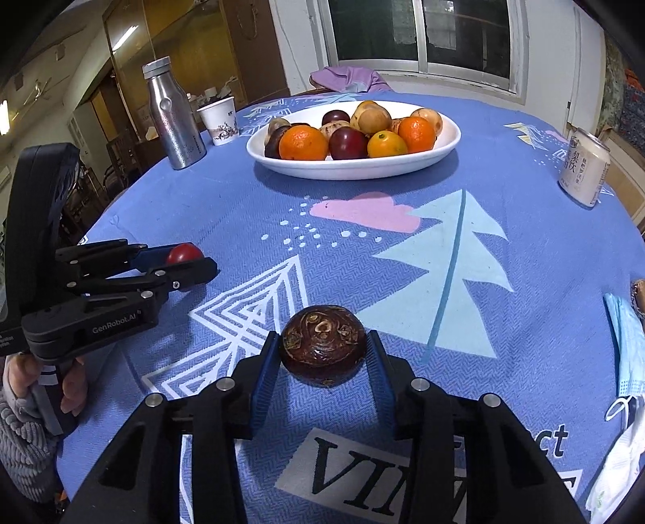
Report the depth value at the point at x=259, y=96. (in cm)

104.0 centimeters

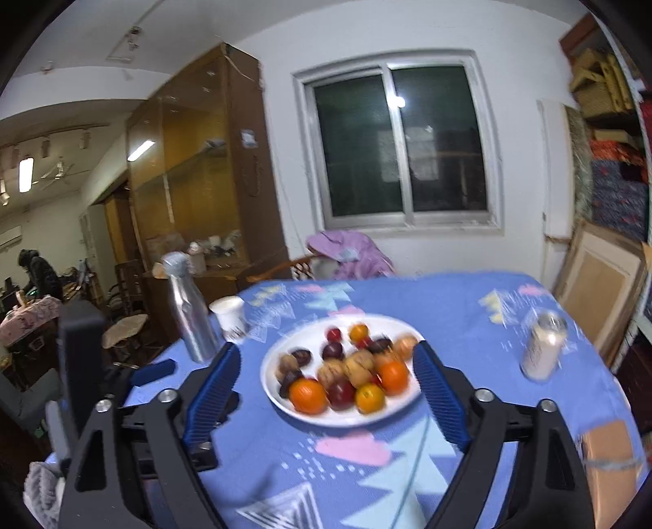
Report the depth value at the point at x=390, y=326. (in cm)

44.0 centimeters

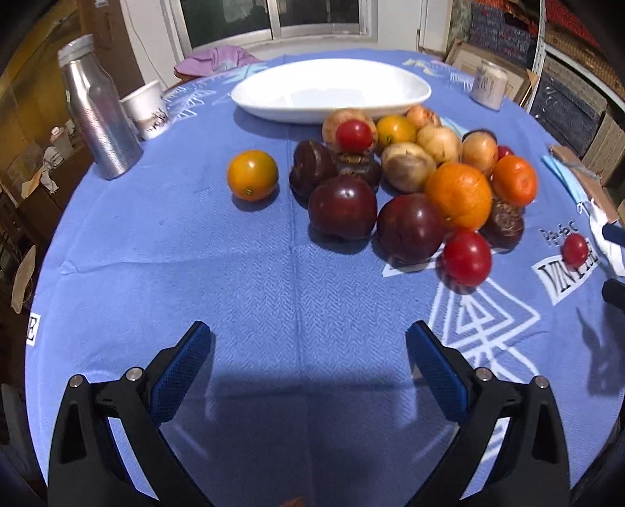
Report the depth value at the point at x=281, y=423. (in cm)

9.2 centimeters

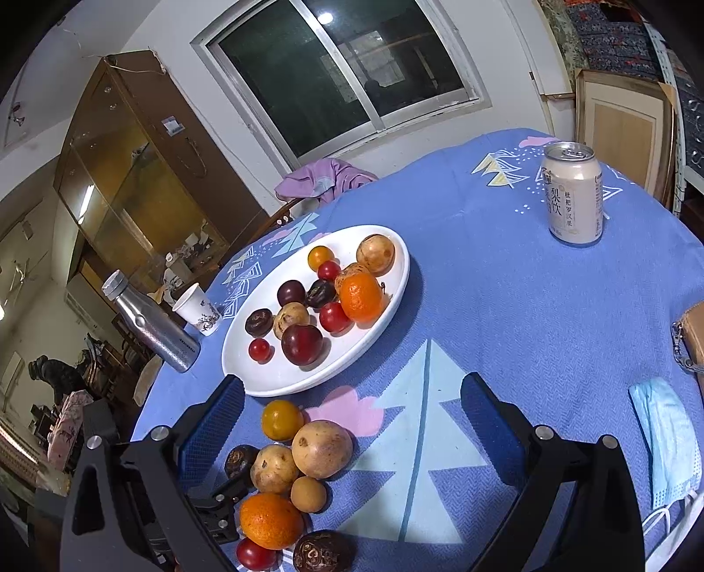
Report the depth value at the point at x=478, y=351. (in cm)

19.2 centimeters

